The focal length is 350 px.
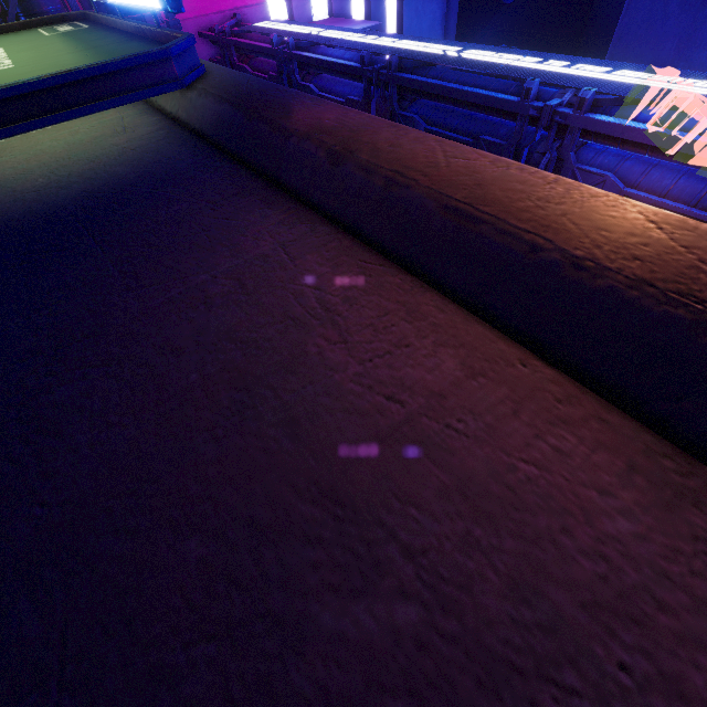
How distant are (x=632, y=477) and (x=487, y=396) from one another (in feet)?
2.09

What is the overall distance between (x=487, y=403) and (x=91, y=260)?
316cm

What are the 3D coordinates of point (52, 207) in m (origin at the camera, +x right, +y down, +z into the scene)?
(-3.02, -1.47, 3.55)

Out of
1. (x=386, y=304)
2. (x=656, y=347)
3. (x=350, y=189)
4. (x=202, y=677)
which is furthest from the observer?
(x=350, y=189)

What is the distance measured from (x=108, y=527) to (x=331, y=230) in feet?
7.65

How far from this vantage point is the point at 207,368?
202cm

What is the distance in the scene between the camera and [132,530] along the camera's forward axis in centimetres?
149

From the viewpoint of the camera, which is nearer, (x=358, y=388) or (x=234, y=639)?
(x=234, y=639)

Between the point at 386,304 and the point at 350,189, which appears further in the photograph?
the point at 350,189

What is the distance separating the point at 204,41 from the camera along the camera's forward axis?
16562 millimetres

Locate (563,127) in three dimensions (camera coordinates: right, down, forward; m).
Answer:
(4.12, -4.42, 6.92)

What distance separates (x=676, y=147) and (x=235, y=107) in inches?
257

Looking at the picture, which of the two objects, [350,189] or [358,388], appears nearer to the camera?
[358,388]

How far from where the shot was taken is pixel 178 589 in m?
1.34

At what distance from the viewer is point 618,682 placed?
108 cm

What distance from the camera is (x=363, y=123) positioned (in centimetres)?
318

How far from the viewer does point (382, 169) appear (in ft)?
8.41

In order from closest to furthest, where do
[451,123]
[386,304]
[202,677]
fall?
[202,677] < [386,304] < [451,123]

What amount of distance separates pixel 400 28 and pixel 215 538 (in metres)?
29.6

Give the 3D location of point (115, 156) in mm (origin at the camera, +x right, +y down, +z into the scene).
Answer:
(-2888, -2392, 4289)

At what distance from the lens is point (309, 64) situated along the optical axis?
11906 millimetres

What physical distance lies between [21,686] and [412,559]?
1.40m

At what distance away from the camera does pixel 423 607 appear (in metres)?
1.24
